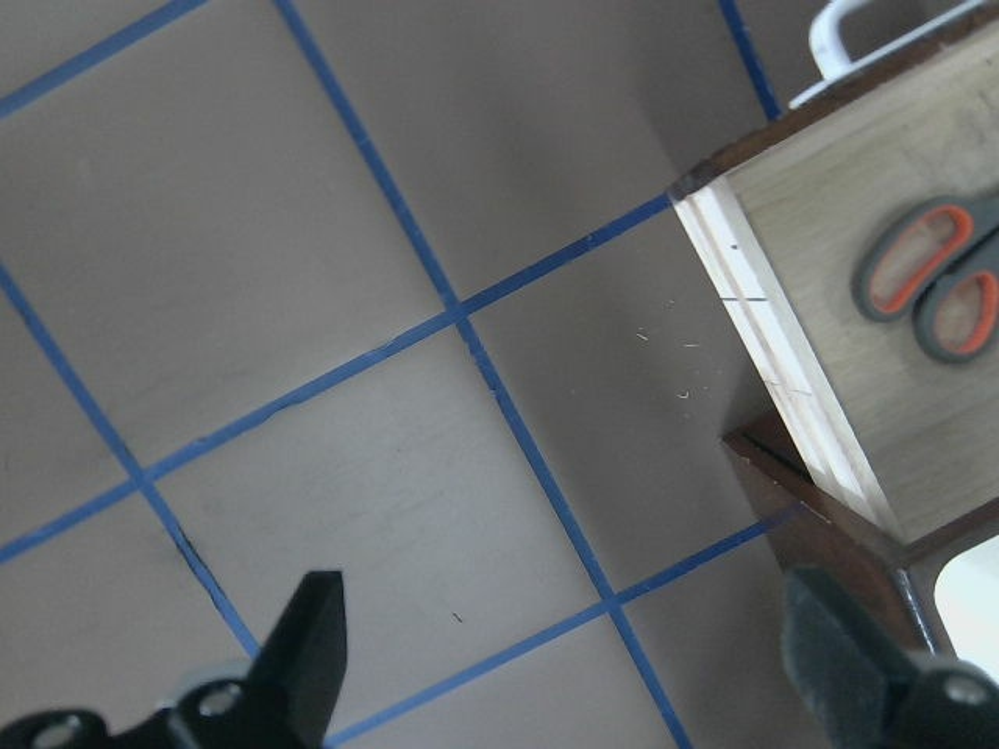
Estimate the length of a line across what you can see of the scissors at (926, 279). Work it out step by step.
Physical size ≈ 7.5 cm
Edge pixels: (926, 202), (926, 351)
Size in pixels = 351 - 202 = 149 px
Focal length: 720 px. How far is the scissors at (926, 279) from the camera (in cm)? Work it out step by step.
Distance = focal length * physical size / size in pixels = 720 * 7.5 / 149 = 36.2 cm
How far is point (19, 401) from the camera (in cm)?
48.1
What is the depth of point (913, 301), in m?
0.369
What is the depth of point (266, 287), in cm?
47.7
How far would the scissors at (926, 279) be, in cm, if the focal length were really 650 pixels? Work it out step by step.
Distance = focal length * physical size / size in pixels = 650 * 7.5 / 149 = 32.7 cm
